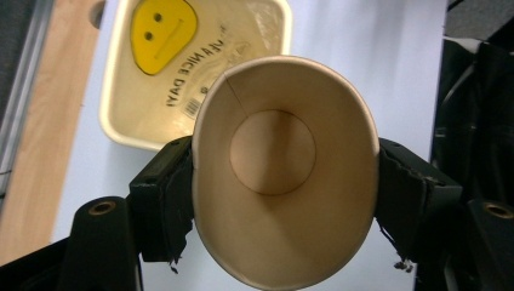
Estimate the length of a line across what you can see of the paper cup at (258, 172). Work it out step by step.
Actual size ~ 6.3 cm
Opposite edges: (194, 172), (377, 172)
Size in pixels = 377 - 194 = 183 px
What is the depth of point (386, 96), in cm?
37.1
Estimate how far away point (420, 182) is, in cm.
6.9
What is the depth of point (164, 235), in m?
0.069
